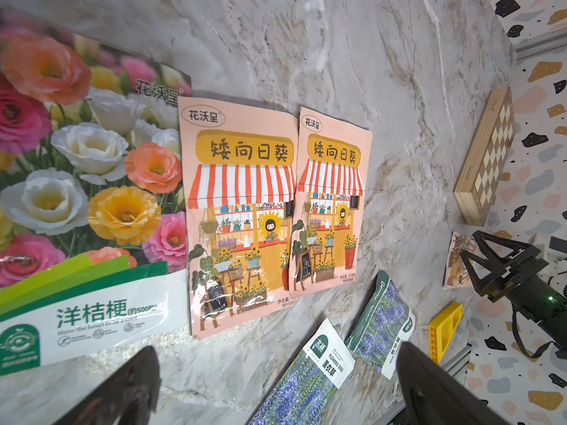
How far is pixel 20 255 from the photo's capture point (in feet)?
0.407

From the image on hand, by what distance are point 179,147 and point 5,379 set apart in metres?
0.157

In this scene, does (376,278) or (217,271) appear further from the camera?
(376,278)

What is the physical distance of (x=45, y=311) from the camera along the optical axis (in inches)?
5.18

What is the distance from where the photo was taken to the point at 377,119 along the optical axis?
30.0 centimetres

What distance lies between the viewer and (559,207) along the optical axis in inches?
22.12

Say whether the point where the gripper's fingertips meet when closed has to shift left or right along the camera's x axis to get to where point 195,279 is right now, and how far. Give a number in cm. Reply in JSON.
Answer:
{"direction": "left", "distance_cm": 6.7}

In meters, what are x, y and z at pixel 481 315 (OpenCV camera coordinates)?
(0.542, 0.266, 0.655)

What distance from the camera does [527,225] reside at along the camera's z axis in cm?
60.0

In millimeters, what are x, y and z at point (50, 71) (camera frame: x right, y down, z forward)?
(-123, -70, 126)

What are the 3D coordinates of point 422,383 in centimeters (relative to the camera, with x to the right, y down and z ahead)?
(4.5, 5.2, 7.6)

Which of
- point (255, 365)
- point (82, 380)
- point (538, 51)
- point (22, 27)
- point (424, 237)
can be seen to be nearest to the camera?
point (22, 27)

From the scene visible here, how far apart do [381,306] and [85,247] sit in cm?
35.1

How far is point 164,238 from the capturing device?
0.542ft

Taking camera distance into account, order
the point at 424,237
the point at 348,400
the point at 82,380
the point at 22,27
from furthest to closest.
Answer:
the point at 424,237 → the point at 348,400 → the point at 82,380 → the point at 22,27

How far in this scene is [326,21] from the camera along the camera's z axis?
0.236 meters

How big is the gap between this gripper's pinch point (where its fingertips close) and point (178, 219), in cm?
11.7

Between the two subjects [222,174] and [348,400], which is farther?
[348,400]

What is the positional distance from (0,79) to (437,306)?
2.064ft

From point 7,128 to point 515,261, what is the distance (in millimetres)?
609

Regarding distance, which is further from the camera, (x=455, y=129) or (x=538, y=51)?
(x=538, y=51)

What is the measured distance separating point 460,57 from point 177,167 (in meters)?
0.494

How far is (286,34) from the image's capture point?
8.32 inches

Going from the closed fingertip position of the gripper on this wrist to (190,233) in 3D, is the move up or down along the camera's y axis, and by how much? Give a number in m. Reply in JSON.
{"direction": "up", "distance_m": 0.039}

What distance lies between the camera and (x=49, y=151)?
5.04 inches

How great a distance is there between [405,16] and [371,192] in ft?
0.688

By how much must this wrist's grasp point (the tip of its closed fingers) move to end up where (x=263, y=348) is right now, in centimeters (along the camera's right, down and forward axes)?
(-1.8, 7.2, 13.8)
